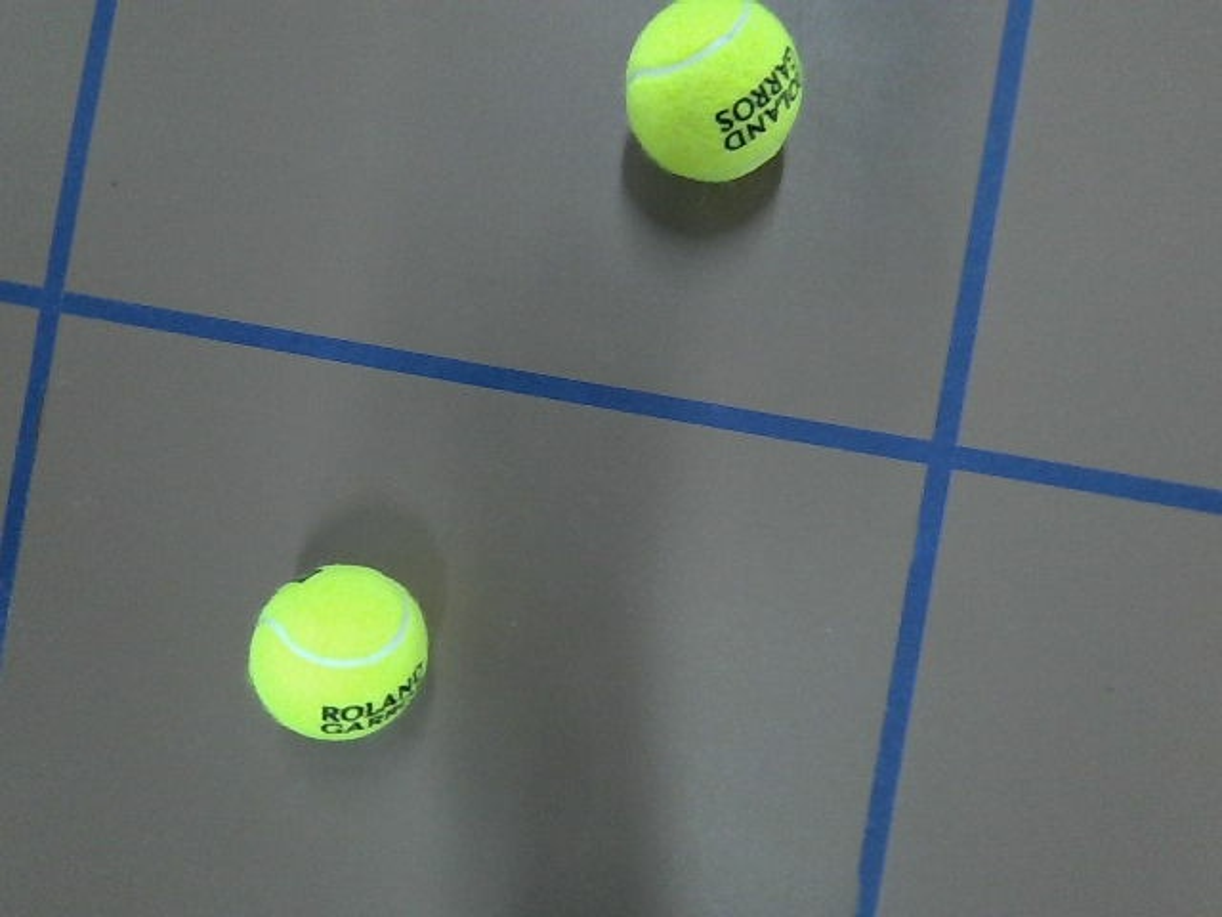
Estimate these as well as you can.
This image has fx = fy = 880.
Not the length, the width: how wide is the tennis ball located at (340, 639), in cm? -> The tennis ball located at (340, 639): about 6.5 cm.
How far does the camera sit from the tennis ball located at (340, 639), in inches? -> The depth is 12.9 in.
